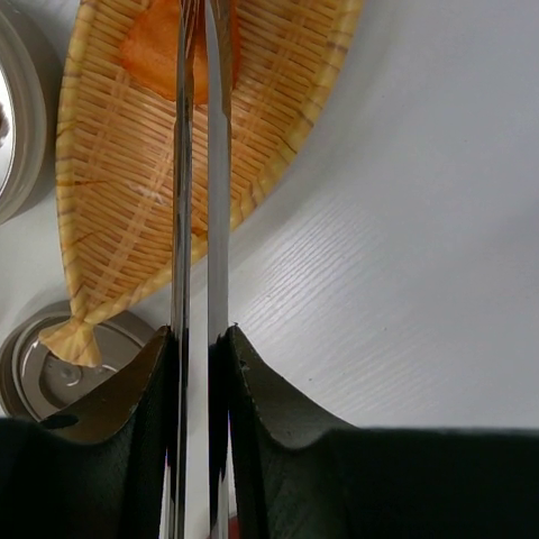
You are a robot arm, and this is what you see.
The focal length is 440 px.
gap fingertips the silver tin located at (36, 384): 178 millimetres
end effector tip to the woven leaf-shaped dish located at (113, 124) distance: 116 millimetres
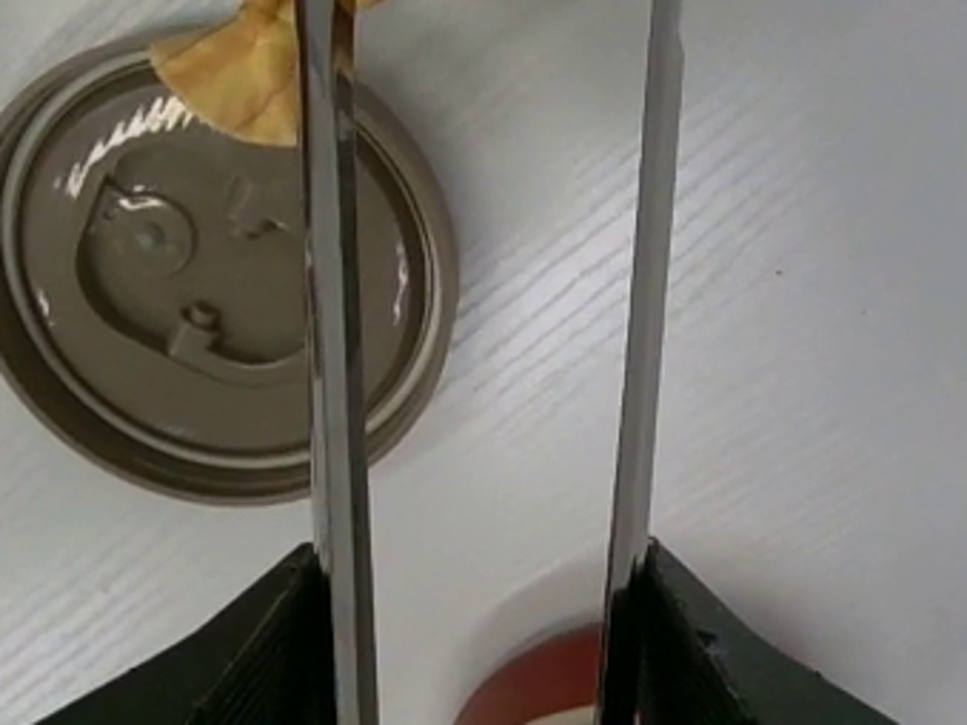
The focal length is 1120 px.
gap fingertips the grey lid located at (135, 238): 158 millimetres
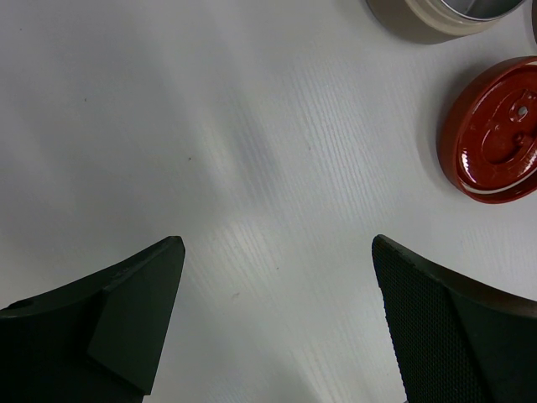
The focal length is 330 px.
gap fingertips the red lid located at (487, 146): 223 millimetres
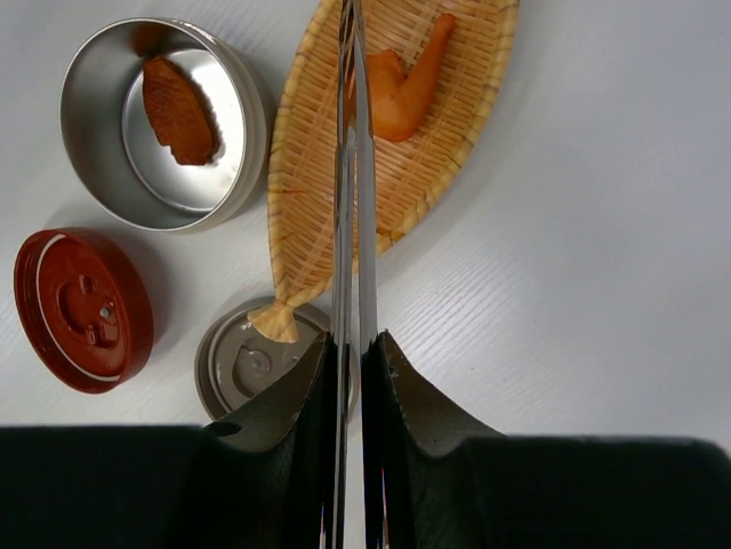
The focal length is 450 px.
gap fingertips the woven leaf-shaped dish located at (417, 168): 144 millimetres
